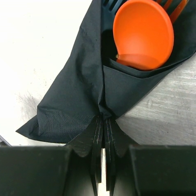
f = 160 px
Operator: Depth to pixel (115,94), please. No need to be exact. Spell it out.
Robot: one hundred eighteen millimetres
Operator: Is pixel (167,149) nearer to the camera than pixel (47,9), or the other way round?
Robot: pixel (167,149)
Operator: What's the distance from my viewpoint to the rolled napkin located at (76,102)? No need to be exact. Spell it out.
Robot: one hundred forty-five millimetres
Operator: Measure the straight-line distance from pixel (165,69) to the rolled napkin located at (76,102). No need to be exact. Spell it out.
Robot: eighty-two millimetres
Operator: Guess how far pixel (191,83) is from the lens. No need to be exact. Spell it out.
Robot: ninety-four millimetres
